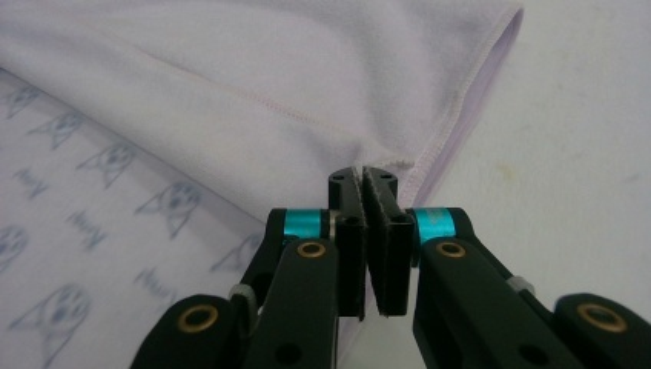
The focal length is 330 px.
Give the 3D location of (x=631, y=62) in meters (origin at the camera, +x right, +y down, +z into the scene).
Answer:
(0.179, -0.071, 0.194)

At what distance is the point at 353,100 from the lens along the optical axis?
187mm

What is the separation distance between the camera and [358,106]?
0.183 m

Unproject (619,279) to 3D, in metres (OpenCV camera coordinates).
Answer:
(0.111, 0.036, 0.125)

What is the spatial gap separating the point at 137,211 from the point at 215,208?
0.040m

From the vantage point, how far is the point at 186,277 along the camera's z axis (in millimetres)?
140

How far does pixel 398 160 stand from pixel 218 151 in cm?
8.8

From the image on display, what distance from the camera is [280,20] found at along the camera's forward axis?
233mm

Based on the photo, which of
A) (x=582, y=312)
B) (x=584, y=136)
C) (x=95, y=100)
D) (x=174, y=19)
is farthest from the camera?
(x=174, y=19)

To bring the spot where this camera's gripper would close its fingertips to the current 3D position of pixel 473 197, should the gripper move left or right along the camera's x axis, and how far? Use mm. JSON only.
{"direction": "right", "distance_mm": 58}

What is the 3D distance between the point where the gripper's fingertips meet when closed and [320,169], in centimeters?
5.2

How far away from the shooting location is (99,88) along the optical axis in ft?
0.644

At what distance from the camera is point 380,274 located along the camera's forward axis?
0.084 m

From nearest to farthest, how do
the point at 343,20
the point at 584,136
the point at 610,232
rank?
the point at 610,232
the point at 584,136
the point at 343,20

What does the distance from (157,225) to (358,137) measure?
0.105 m

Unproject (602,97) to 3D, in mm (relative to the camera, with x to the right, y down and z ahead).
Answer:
(151, -47, 180)

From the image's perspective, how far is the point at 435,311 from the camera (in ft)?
0.225

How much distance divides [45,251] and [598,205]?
249 mm

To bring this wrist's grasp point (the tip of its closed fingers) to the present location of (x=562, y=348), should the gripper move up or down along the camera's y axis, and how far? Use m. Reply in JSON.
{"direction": "down", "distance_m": 0.017}

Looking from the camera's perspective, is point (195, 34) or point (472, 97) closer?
point (472, 97)

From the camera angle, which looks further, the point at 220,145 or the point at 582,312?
the point at 220,145

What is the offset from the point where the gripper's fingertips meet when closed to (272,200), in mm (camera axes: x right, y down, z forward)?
(-32, 1, 37)

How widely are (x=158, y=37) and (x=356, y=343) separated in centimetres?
23.5

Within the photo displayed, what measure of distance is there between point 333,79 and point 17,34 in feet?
0.712

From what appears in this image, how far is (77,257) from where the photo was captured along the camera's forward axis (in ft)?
0.492

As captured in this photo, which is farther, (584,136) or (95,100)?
(95,100)

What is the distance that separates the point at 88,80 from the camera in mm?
201
